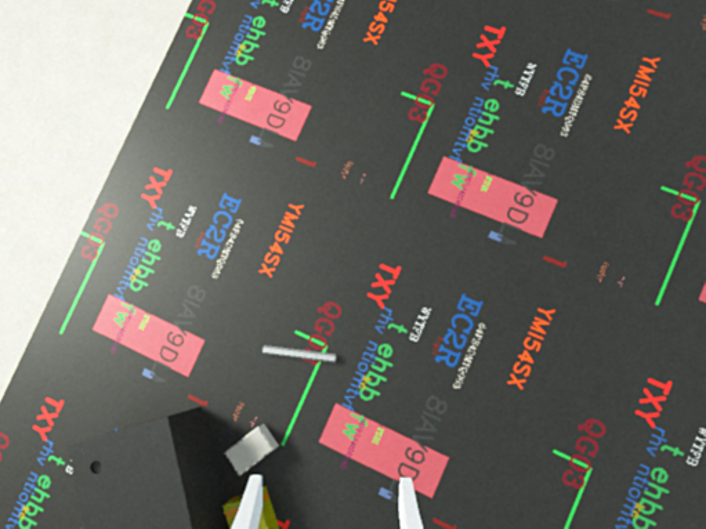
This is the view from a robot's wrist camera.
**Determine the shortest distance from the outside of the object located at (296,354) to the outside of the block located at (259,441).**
6 cm

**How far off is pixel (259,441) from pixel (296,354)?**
8 cm

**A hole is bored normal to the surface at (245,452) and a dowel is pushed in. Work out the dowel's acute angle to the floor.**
90 degrees

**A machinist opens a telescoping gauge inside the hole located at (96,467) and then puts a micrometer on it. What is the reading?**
1 cm

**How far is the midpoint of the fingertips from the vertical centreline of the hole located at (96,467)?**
24 cm

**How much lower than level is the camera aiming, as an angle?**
79 degrees

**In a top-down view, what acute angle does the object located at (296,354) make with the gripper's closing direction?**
6 degrees

